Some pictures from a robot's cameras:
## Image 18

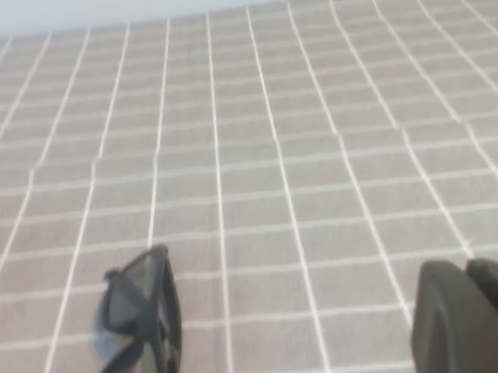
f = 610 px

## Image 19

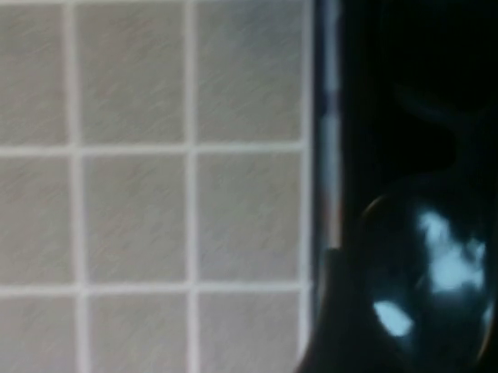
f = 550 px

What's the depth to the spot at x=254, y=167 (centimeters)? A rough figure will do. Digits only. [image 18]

48

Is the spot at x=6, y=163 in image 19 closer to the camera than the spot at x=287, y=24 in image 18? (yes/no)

yes

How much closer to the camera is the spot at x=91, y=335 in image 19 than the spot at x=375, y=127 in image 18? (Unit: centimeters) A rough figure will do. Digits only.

30

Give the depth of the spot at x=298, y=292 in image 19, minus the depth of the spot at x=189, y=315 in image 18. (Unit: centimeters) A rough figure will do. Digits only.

-15

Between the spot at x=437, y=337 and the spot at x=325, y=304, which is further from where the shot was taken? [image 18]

spot at x=325, y=304

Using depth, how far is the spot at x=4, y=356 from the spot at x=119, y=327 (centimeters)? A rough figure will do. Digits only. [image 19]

4

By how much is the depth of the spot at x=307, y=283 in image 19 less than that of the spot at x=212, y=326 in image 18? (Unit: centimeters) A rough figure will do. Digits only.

15

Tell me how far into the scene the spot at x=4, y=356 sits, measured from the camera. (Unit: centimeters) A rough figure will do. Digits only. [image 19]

20

